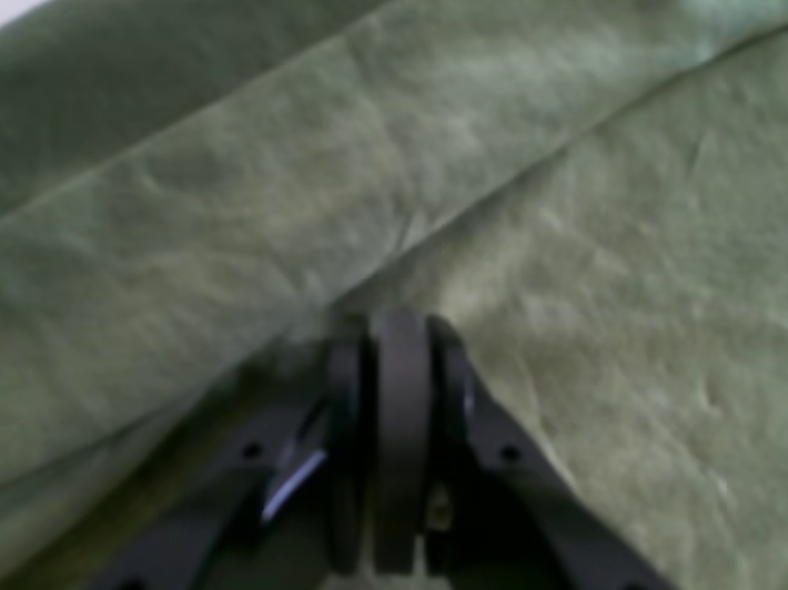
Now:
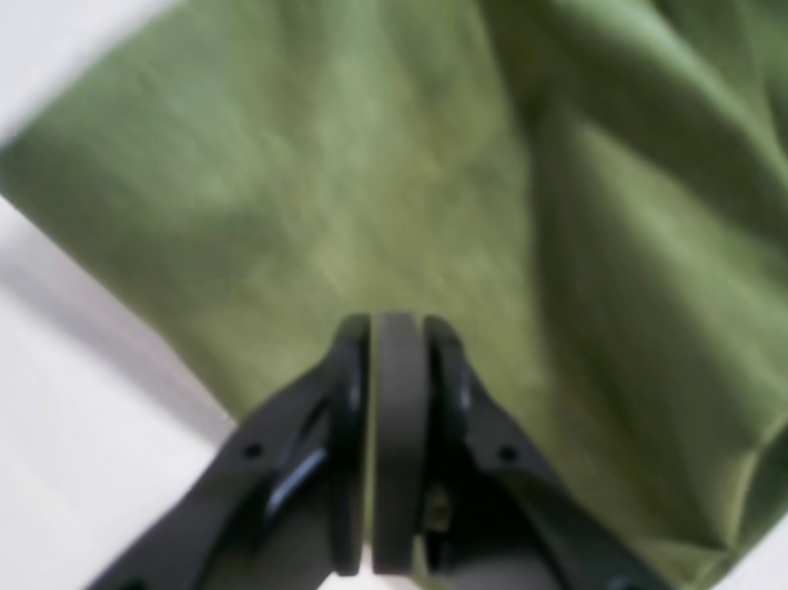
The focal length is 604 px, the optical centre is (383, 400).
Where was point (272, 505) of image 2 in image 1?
on the gripper
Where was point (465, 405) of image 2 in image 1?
on the gripper
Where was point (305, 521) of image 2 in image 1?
on the gripper
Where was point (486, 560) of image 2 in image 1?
on the gripper
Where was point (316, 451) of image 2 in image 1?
on the gripper
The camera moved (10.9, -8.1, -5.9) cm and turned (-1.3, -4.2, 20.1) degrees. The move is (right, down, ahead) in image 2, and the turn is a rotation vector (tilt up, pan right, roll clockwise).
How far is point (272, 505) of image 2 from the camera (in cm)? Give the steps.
In image 1: it moves with the camera, so can't triangulate
Depth ≈ 8.0 cm
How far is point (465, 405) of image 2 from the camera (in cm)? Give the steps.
In image 1: it moves with the camera, so can't triangulate
Depth ≈ 9.3 cm
